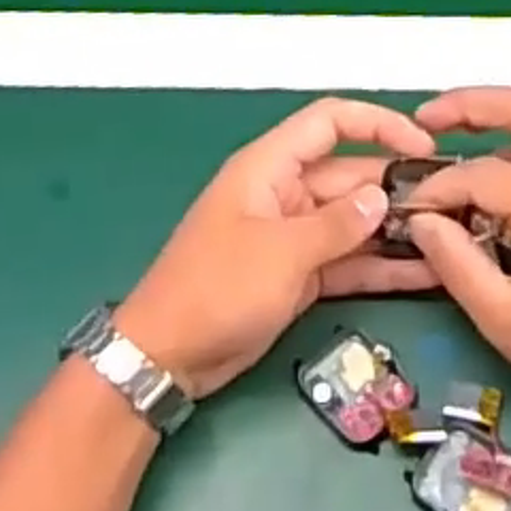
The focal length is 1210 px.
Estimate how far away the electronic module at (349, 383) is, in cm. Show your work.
Edge pixels: (303, 361), (377, 446)
Actual size ≈ 4.6 cm
Size in pixels = √((377 − 303)² + (446 − 361)²) = 113 px
Distance from the camera = focal length × actual size / size in pixels = 1210 × 4.6 / 113 = 49.3 cm
